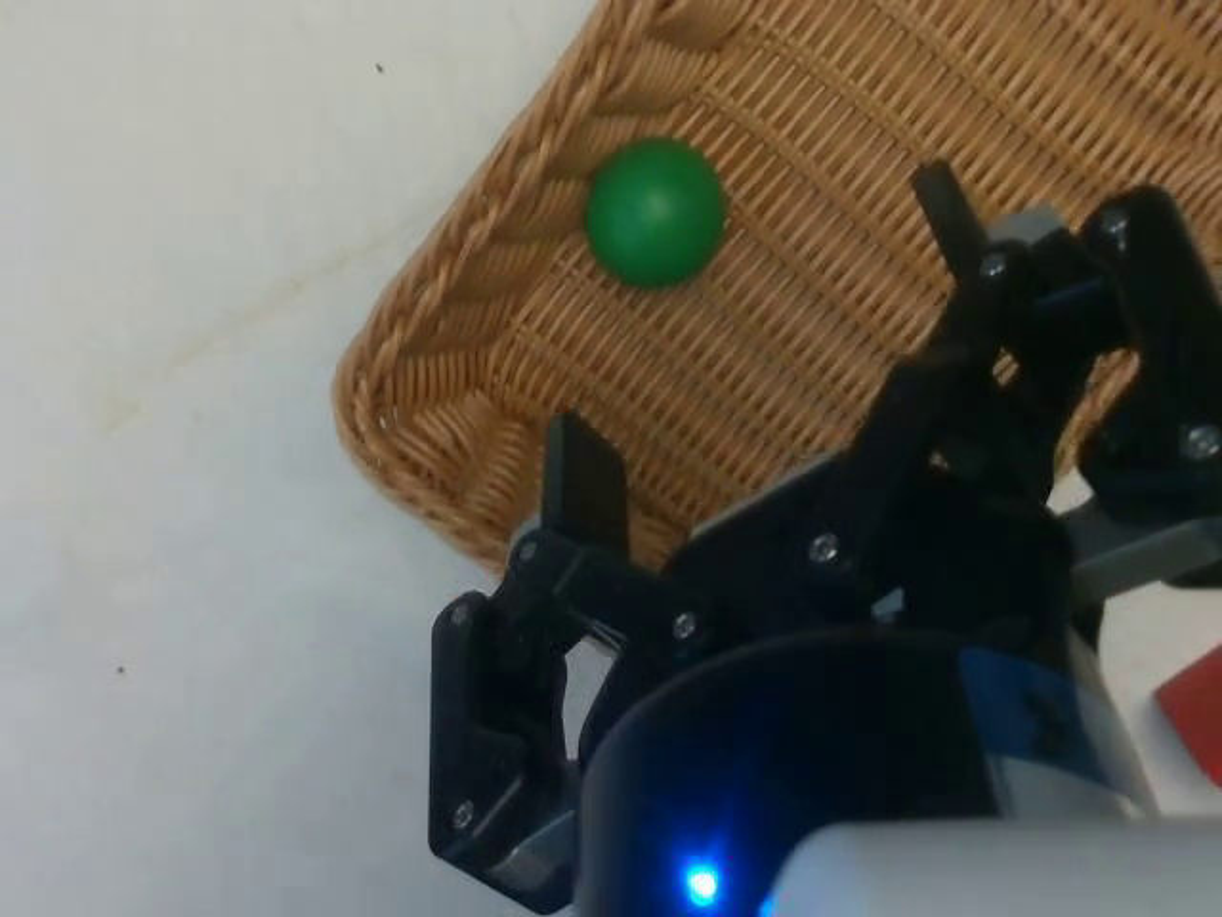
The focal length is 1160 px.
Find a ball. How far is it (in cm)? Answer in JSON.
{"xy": [653, 213], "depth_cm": 36.0}
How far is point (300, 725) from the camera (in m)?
0.491
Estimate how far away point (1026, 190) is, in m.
0.373
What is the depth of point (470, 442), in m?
0.396
